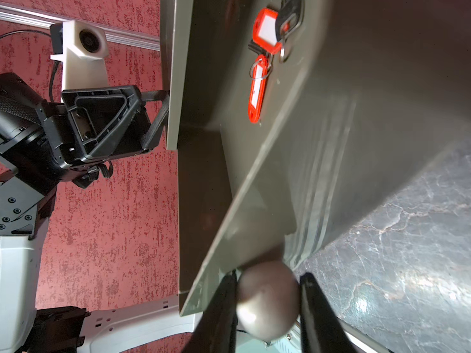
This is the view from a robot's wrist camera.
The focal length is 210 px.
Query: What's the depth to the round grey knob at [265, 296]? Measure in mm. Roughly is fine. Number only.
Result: 82
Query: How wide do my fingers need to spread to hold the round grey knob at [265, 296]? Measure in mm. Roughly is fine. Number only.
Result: 24
